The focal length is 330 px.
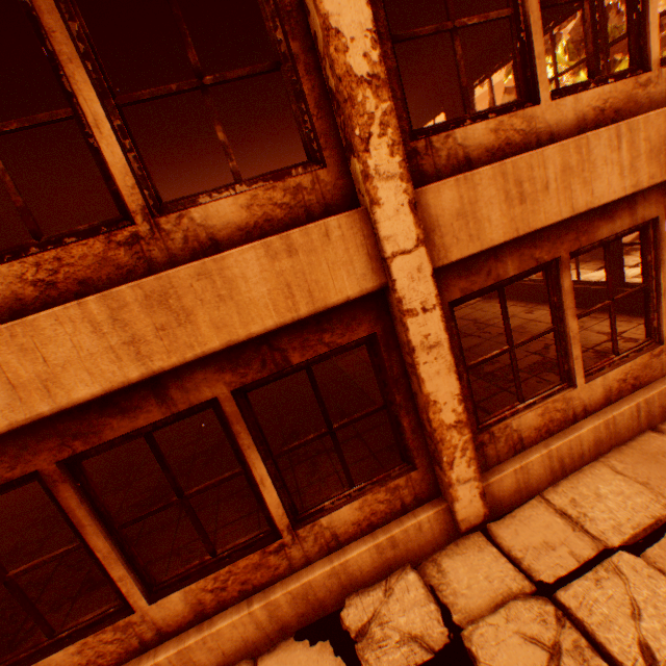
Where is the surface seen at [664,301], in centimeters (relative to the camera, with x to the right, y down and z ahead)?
(397, -38, 399)

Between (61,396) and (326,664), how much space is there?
3.06 metres

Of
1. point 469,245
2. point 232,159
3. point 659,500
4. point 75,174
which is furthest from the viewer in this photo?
point 75,174

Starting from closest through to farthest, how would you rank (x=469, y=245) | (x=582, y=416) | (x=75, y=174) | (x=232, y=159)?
(x=232, y=159) < (x=469, y=245) < (x=582, y=416) < (x=75, y=174)

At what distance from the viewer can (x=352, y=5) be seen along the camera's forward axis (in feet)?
7.58

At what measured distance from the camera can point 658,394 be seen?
4086mm

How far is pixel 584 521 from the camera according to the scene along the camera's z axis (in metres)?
3.23

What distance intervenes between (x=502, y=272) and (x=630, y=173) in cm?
163

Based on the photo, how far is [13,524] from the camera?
588 centimetres

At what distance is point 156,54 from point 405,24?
387cm

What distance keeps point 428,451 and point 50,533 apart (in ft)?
19.9

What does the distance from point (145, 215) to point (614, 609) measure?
4602 millimetres

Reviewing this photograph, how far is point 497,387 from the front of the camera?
16.8 ft

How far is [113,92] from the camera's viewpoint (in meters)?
2.28

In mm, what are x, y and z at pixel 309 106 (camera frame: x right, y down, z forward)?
(-179, -1728, 2543)

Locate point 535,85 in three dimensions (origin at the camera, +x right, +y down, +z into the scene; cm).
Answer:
(184, -225, 303)

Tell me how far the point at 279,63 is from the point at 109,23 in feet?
8.03

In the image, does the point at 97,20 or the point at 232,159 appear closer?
the point at 232,159

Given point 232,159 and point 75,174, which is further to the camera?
point 75,174

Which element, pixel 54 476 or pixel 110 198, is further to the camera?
pixel 110 198

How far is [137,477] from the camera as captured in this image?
607cm

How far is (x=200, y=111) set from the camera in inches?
234

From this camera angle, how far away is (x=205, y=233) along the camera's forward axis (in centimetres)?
252
